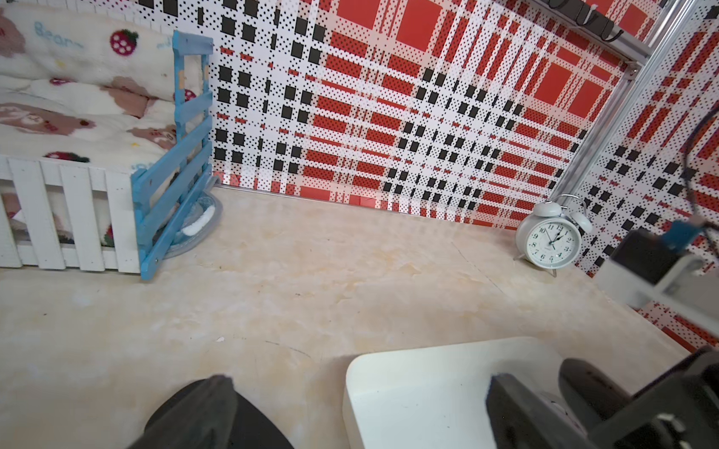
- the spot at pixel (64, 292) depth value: 0.261 metres
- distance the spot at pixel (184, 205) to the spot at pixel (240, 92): 0.236 metres
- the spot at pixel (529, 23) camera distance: 0.590 metres
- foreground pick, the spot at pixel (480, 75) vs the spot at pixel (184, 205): the spot at pixel (184, 205)
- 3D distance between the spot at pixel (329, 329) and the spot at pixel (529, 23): 0.676 metres
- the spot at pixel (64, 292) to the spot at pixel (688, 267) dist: 0.487 metres
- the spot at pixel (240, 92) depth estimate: 0.509 metres
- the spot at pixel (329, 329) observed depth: 0.320 metres
